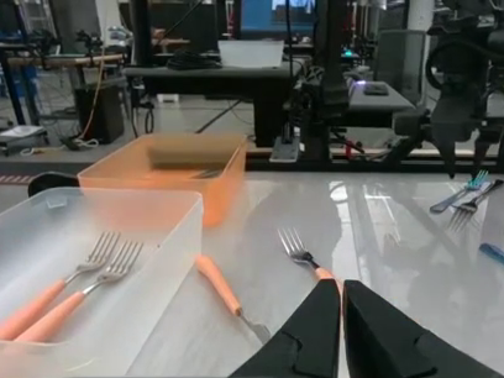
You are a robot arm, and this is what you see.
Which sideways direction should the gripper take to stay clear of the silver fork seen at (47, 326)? Right.
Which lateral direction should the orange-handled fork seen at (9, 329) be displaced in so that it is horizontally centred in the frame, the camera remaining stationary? Right.
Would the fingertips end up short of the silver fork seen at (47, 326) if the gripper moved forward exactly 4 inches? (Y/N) Y.
